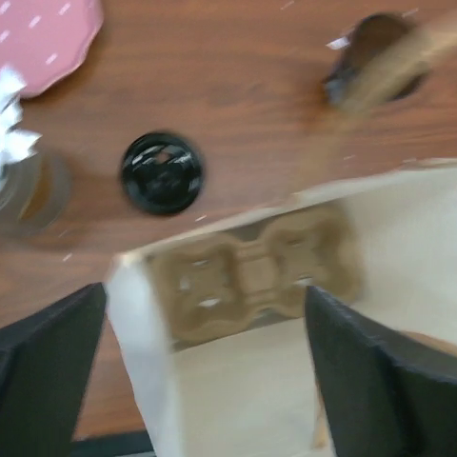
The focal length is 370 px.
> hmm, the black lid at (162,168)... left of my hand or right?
left
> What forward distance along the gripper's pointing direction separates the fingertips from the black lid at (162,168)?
approximately 24.2 cm
